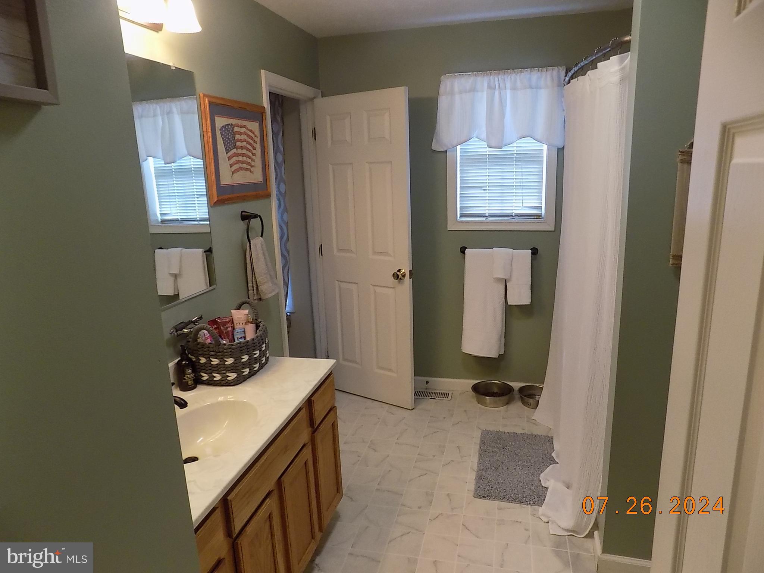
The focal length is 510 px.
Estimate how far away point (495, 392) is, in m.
3.412
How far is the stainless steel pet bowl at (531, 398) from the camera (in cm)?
343.7
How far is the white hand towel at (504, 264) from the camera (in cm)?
331.3
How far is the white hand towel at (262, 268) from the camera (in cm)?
252.2
